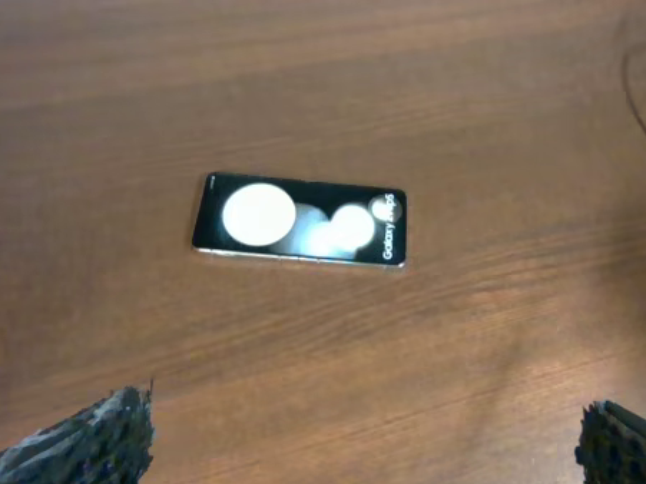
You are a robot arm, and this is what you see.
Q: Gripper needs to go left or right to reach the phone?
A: From what I can see, left.
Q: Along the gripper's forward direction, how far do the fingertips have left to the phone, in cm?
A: 27.5 centimetres along the approach axis.
